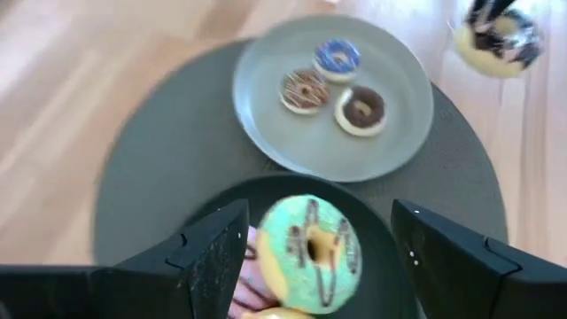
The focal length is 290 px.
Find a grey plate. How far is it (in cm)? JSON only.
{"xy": [266, 133], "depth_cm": 28.1}
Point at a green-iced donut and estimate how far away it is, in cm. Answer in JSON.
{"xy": [310, 252], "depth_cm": 19.5}
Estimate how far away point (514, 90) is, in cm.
33.4
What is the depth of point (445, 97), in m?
0.32
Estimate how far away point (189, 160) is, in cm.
27.2
